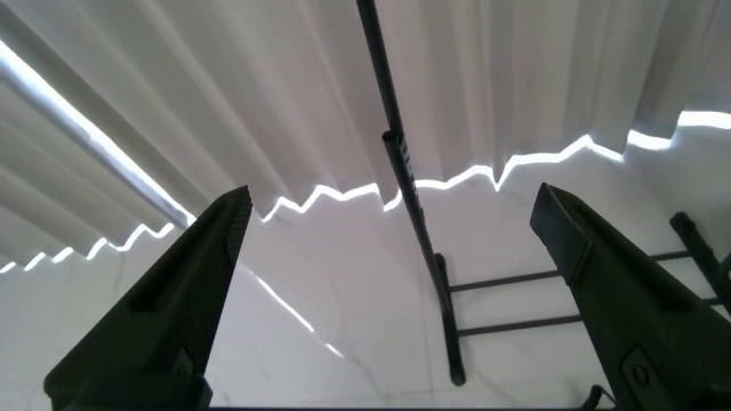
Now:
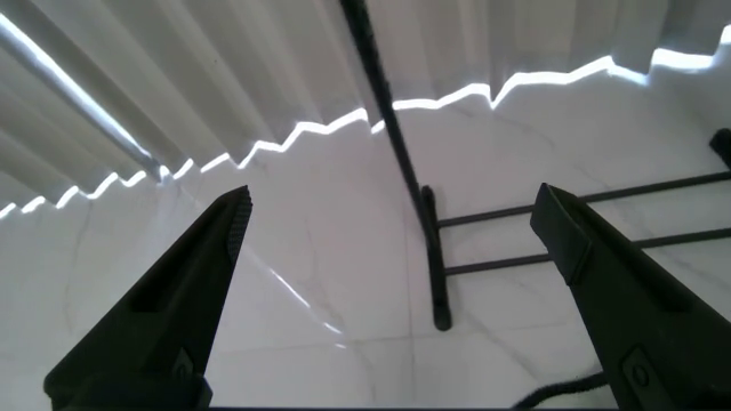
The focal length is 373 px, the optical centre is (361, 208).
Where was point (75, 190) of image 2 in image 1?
[104, 241]
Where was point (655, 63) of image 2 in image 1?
[628, 144]
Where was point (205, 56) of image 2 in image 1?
[239, 134]
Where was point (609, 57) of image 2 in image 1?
[588, 135]
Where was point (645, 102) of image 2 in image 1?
[622, 180]
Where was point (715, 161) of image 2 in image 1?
[676, 240]
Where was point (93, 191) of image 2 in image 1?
[123, 243]
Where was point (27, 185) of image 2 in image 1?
[55, 236]
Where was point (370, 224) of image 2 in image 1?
[390, 286]
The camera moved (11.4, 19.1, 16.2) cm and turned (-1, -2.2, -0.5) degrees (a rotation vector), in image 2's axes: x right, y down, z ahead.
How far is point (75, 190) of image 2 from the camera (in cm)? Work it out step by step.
In image 1: (104, 241)
Lens distortion: small
Corrected for the turn = (104, 241) rotated by (1, 2.2, 0.5) degrees = (125, 232)
Parallax in x = 125 - 75 = 50 px
Pixels from centre = 125 - 361 = -236 px
Depth = (focal length * move right - pixels from centre * move ahead) / parallax = (373 * 11.4 - (-236) * 16.2) / 50 = (4252.2 - (-3823.2)) / 50 = 8075.4 / 50 = 161.5 cm
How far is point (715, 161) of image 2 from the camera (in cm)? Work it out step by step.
In image 1: (676, 240)
Lens distortion: too large to triangulate
Depth ~ 85.6 cm
